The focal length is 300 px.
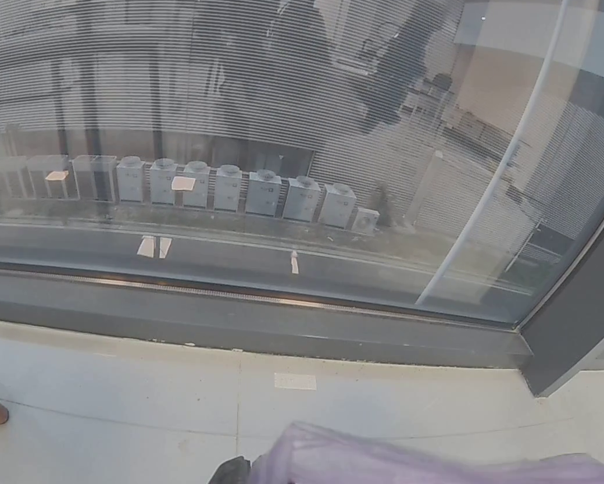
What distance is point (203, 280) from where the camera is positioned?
1.487 feet

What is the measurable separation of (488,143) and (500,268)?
0.246 metres

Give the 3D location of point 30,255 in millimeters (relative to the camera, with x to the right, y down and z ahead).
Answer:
(-437, -1, 372)

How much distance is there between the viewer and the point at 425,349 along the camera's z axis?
49.1 cm

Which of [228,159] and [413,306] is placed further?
[413,306]

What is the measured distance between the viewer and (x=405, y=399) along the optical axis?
44.7 centimetres

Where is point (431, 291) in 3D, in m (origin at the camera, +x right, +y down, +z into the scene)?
(0.238, 0.081, 0.537)

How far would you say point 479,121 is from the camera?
381 mm

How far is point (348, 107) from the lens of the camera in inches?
13.99

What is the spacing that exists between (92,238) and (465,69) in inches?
21.63

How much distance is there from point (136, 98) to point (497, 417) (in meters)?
0.760

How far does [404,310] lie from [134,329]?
1.508 ft

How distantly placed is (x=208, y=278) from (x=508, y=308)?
2.014 feet

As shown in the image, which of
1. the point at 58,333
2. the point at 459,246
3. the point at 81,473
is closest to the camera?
the point at 81,473

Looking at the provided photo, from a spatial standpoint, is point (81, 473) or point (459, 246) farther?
point (459, 246)

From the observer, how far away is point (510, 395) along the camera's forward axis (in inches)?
20.70

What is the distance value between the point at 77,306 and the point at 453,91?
1.899 ft

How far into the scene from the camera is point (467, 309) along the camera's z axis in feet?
1.899

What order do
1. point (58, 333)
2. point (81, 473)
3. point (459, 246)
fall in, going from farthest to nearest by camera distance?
point (459, 246)
point (58, 333)
point (81, 473)

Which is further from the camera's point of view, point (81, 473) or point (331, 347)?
point (331, 347)

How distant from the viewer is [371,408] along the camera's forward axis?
0.416 metres

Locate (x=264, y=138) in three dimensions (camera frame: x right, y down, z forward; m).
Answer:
(-0.041, -0.125, 0.360)

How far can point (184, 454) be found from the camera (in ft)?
0.923
